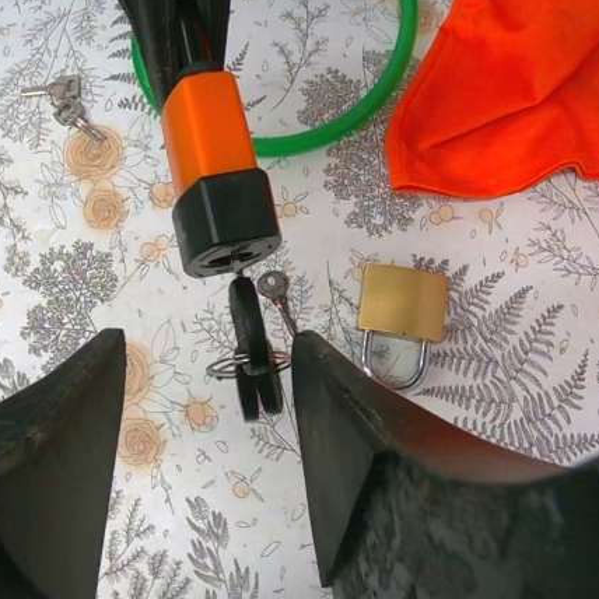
> how far in front of the tool tip is the brass padlock, along the approach
I need it in inches. Roughly is fine. Format: JSON
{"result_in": 5}
> Give me the side offset to the brass padlock, measured from the fingertips. I need it in inches. Roughly is fine. Format: JSON Count right as positive.
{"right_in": 4}
> How far forward of the tool tip is the key located at <273, 280>, along the tool axis (inches)? Roughly is fine. Format: JSON
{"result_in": 6}
> For alignment with the key located at <273, 280>, would you move the gripper left or right? Format: JSON
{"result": "right"}
